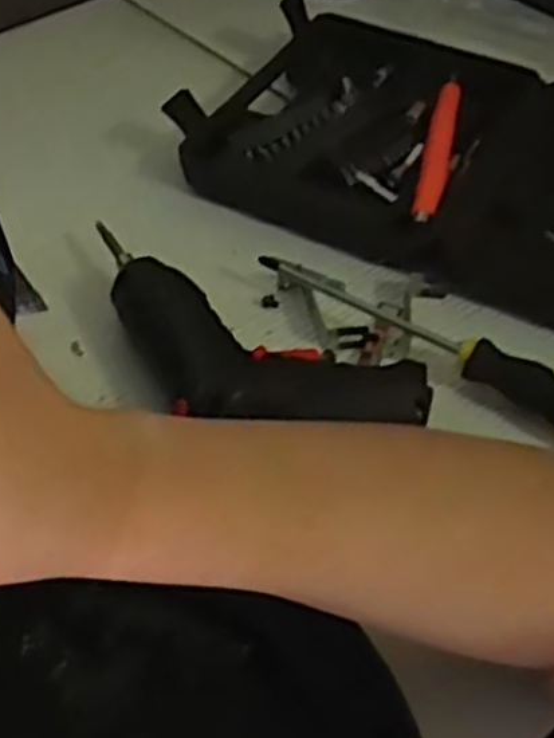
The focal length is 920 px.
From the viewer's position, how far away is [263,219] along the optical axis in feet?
1.868

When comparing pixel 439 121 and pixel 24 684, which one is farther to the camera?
pixel 439 121

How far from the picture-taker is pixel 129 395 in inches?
18.10

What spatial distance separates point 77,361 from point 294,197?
0.179 m

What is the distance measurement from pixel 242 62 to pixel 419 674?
1.665 feet

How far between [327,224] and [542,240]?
127 mm

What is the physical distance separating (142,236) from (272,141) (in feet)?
0.350

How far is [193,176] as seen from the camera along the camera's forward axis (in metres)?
0.579

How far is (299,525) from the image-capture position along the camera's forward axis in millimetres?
282

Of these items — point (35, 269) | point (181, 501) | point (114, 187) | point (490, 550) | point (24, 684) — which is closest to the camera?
point (181, 501)

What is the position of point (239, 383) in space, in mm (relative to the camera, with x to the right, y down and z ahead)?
(-18, 7, 425)

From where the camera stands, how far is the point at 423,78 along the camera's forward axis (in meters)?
0.662

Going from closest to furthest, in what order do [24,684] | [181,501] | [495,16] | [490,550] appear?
[181,501]
[490,550]
[24,684]
[495,16]

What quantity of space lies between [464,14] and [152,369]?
1.515ft

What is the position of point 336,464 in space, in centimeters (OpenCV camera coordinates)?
(1.8, 3.1, 29.8)

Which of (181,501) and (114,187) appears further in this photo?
(114,187)

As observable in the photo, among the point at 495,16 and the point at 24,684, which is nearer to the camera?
the point at 24,684

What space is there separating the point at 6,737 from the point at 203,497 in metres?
0.147

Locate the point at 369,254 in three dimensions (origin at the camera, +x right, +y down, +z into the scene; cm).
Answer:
(5.3, -6.6, 54.9)

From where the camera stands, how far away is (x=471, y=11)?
759 mm

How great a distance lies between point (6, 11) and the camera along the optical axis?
846 millimetres

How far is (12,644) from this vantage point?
35.4 centimetres

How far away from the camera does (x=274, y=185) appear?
58.0 centimetres
